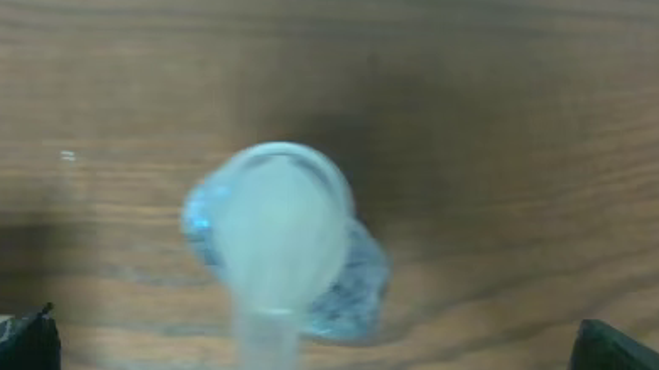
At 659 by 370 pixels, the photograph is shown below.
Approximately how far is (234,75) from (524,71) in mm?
172

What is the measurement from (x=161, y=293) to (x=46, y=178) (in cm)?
9.2

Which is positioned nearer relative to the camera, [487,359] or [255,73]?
[487,359]

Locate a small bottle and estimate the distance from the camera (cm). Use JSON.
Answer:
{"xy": [277, 257], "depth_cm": 14.7}

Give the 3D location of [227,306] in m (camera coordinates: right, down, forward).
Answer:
(-0.053, 0.063, 0.285)

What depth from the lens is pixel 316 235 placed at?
147 millimetres

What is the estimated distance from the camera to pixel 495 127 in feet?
1.044

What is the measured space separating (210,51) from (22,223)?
14.2cm

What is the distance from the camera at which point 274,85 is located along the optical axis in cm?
31.8

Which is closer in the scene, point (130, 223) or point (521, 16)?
point (130, 223)

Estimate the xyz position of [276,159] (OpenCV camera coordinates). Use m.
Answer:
(-0.013, -0.006, 0.138)

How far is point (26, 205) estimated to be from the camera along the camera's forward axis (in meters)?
0.293

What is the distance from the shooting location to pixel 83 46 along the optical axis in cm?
31.8

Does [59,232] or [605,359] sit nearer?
[605,359]

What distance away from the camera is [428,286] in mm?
293

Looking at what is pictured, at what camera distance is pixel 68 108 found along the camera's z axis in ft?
1.010

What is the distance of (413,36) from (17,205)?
246 mm

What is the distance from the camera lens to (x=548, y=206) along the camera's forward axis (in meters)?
0.307
